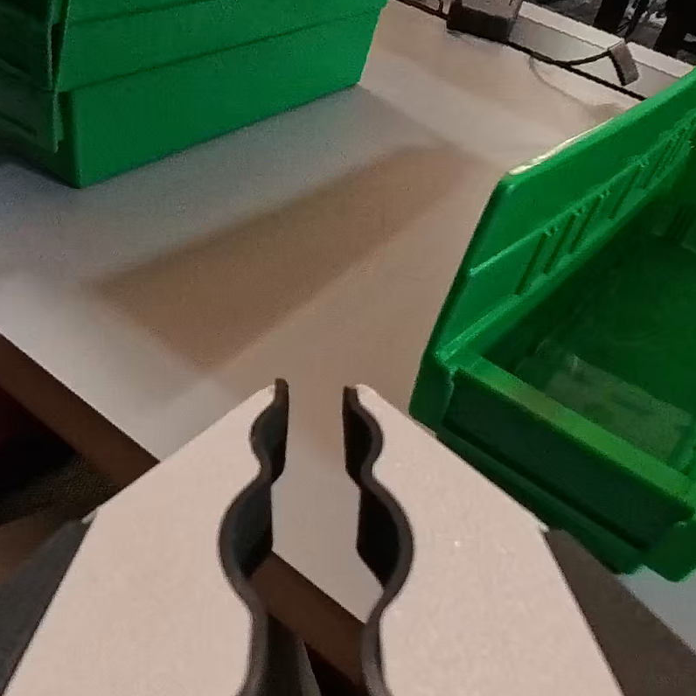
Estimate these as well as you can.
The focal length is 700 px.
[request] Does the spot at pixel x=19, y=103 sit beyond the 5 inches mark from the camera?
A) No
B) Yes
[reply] B
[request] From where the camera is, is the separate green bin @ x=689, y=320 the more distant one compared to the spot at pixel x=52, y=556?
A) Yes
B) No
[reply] A
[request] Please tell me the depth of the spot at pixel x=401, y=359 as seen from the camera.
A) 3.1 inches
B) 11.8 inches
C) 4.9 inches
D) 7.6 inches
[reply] B
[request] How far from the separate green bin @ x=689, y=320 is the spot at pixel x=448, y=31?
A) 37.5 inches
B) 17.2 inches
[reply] B
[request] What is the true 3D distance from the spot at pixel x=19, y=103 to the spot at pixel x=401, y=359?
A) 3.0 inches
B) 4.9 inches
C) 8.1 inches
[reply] C
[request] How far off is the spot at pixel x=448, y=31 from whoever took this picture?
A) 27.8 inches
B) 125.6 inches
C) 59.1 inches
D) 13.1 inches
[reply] A
